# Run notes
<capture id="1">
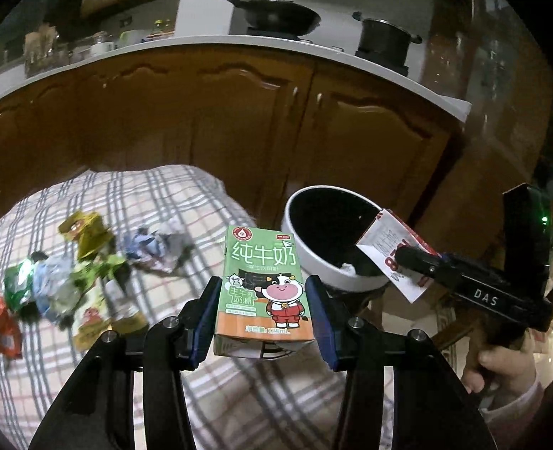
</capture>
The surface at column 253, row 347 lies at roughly 9.4 centimeters from the camera.
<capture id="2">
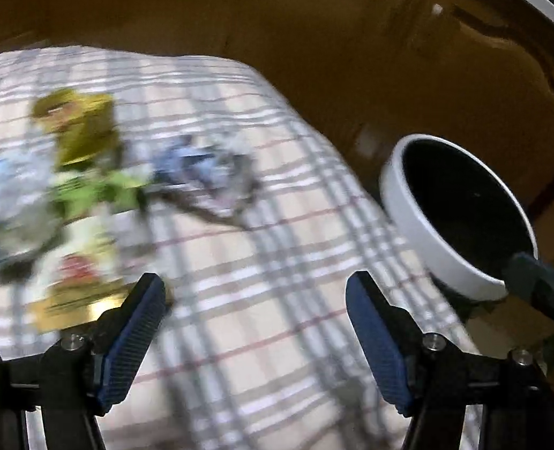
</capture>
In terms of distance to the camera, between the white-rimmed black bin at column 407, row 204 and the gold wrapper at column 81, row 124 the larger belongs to the white-rimmed black bin.
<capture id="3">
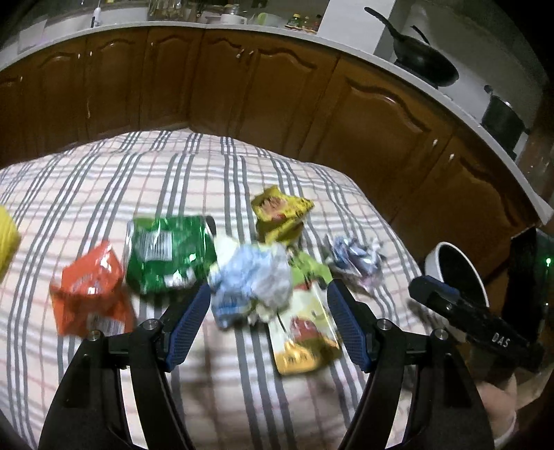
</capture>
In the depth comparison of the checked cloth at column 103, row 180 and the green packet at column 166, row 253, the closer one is the green packet.
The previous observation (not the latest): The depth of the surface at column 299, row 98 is 74.4 centimeters.
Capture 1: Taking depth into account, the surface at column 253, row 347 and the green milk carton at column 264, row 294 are 2.8 centimeters apart.
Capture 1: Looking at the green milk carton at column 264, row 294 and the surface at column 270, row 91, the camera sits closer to the green milk carton at column 264, row 294.
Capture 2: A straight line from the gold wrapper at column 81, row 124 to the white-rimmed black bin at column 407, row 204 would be 25.5 centimeters long.
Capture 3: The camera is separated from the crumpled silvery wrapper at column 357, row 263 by 20.2 centimeters.
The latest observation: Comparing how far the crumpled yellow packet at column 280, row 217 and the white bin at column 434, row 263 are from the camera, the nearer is the crumpled yellow packet.
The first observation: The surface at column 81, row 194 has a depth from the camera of 26.8 centimeters.
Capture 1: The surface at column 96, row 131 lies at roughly 84.2 centimeters from the camera.
